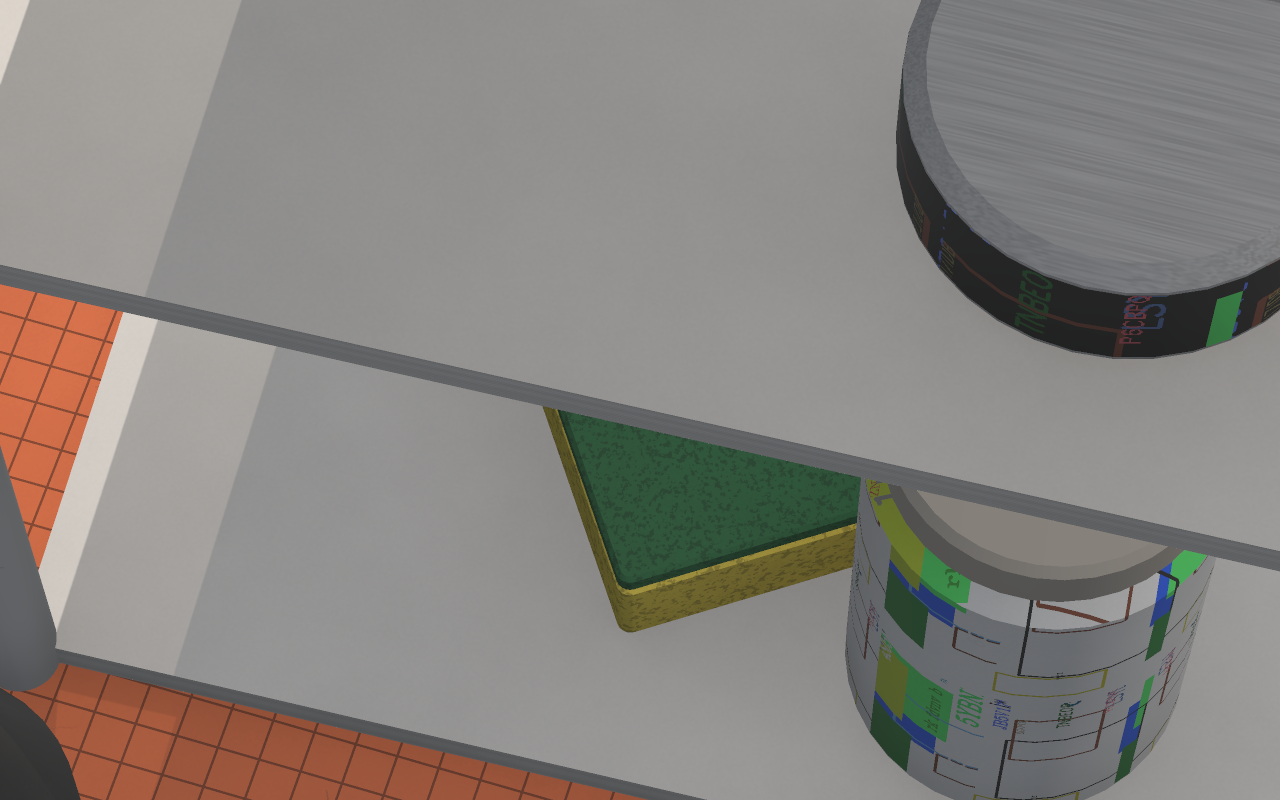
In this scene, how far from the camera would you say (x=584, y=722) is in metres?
1.044

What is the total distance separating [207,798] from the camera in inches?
41.18

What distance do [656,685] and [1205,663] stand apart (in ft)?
0.401

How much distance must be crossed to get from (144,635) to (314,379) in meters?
0.073

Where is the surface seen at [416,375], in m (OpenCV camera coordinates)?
(-0.041, -0.005, 0.872)

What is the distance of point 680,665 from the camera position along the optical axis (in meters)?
1.050

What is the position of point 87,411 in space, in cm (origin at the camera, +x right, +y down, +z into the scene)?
(-12.7, 0.3, 108.6)

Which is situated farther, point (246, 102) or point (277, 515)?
point (277, 515)

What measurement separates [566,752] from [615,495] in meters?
0.059

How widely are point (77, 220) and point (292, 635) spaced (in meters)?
0.198

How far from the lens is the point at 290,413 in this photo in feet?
3.531

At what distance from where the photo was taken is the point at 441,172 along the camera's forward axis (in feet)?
2.891

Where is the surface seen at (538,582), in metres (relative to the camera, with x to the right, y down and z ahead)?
(-0.023, 0.041, 1.058)

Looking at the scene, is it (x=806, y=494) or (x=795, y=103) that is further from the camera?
(x=806, y=494)

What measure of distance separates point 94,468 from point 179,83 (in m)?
0.200

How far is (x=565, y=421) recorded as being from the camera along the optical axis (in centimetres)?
104.1

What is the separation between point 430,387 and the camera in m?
1.079

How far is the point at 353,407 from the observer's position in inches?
42.40

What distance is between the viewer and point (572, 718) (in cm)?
104.4

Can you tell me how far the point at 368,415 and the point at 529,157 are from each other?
0.669 ft
